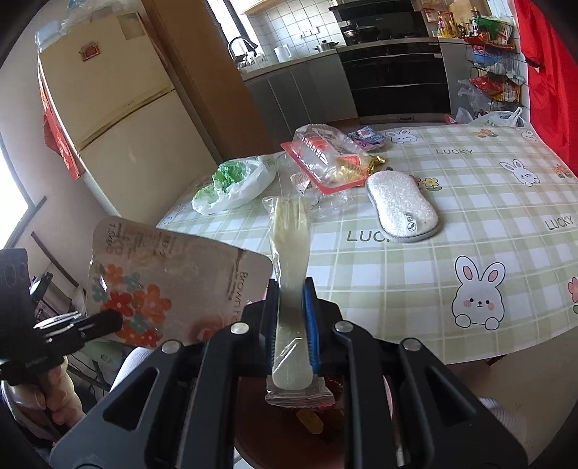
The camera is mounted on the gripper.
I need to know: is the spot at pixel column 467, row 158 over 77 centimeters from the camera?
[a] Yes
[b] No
[b]
